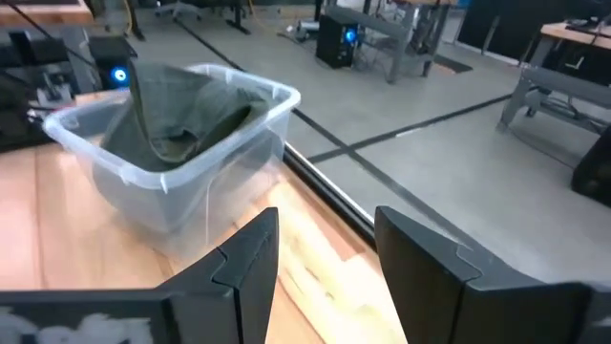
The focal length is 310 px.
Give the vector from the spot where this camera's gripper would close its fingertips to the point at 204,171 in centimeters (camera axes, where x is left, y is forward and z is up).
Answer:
(11.0, 20.0, 1.7)

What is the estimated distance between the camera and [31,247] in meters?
0.37

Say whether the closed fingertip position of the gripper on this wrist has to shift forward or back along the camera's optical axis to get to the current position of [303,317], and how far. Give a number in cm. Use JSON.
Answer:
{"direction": "forward", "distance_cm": 22.1}

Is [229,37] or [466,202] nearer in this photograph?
[466,202]

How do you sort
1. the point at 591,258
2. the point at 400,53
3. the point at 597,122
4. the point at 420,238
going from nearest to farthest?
the point at 420,238
the point at 591,258
the point at 597,122
the point at 400,53

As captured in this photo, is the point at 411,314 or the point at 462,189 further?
the point at 462,189

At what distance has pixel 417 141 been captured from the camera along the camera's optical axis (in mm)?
2419

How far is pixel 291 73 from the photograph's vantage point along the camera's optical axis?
10.957 feet

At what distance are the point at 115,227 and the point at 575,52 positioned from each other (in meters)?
2.92

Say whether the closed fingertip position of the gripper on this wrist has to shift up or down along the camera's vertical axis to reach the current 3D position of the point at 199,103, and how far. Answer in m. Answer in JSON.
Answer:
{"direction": "up", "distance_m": 0.108}

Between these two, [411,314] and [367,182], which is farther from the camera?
[367,182]

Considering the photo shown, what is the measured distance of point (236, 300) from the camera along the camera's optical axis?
60 millimetres

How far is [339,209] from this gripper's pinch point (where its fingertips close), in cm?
35.4

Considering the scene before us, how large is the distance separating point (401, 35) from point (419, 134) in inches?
48.26

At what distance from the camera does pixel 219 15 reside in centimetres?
504.7

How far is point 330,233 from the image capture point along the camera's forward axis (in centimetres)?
43.0

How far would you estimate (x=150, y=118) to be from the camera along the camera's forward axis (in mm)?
388

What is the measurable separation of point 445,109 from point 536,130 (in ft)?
2.58

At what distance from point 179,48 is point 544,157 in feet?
12.49

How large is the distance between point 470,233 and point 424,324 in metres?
1.85

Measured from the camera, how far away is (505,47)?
14.376ft

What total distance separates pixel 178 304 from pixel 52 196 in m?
0.52

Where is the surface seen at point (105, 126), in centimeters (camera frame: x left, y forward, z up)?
(23.9, 36.9, 5.2)

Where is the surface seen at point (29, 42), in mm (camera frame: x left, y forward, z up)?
(906, 1011, 419)

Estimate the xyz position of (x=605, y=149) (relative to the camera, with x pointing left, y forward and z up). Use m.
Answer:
(-1.854, 1.884, 0.123)

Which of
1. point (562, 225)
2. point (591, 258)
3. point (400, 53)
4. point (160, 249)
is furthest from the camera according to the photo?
point (400, 53)

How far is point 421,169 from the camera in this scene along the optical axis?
83.76 inches
